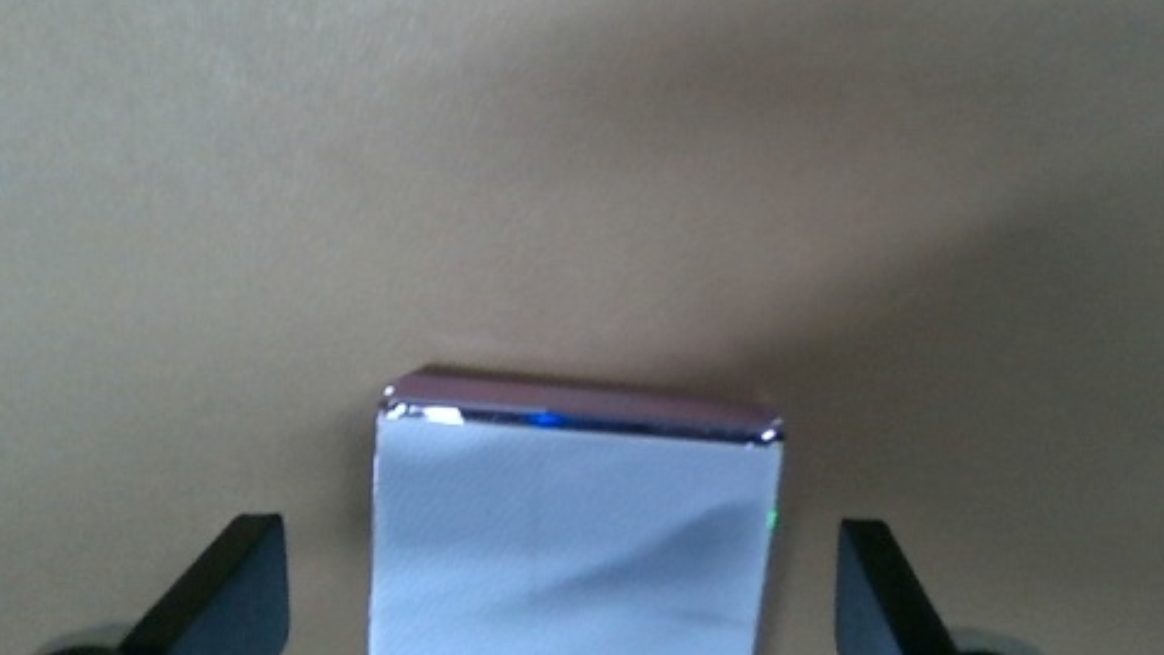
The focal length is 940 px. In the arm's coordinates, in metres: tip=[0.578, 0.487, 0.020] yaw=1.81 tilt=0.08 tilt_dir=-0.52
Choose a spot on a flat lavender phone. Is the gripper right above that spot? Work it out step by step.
Flat lavender phone: pixel (573, 590)
Spot straight below the gripper: (575, 529)
Offset right in the picture ≈ 0.000 m
Offset up in the picture ≈ -0.013 m
Picture right, in the arm's axes = (cos(yaw), sin(yaw)) = (cos(1.81), sin(1.81)) = (-0.237, 0.972)
Picture up, in the arm's axes = (-sin(yaw), cos(yaw)) = (-0.972, -0.237)
Move = offset right · picture right + offset up · picture up = 0.000 · (-0.237, 0.972) + (-0.013) · (-0.972, -0.237) = (0.013, 0.003) m
Target = tip + move = (0.578, 0.487) + (0.013, 0.003) = (0.591, 0.490) m
Length of the move = √(0.013² + 0.003²) = 0.013 m
Lined up (within 0.02 m)? 0.013 < 0.02, so yes
